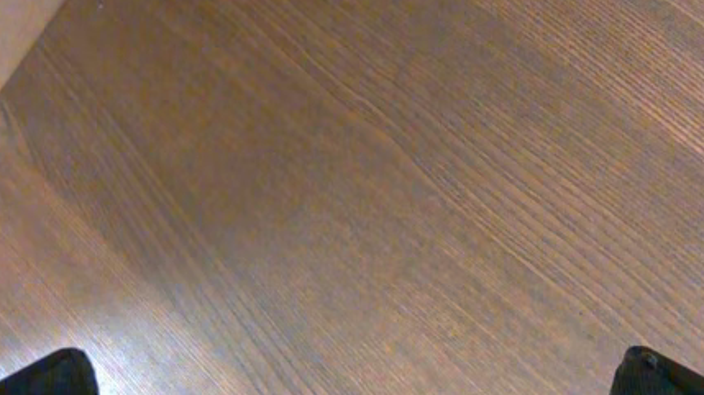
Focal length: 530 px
In terms of distance from the camera, does the spot at pixel (191, 282) exceed the spot at pixel (532, 238)?
a. No b. Yes
b
What's the difference between how far the spot at pixel (87, 146) is and how far the spot at pixel (622, 328) is from the camera?
a. 0.09 metres b. 0.05 metres c. 0.16 metres
a
The spot at pixel (212, 290) closer than 0.75 metres to the lens?
a. No b. Yes
b
Guess how far the spot at pixel (471, 307) is from the lens.
a. 0.76 metres b. 0.32 metres c. 0.21 metres d. 0.49 metres
b
For this image, determine the depth of the spot at pixel (420, 208).
a. 0.65 metres b. 1.30 metres c. 0.33 metres d. 2.57 metres
c
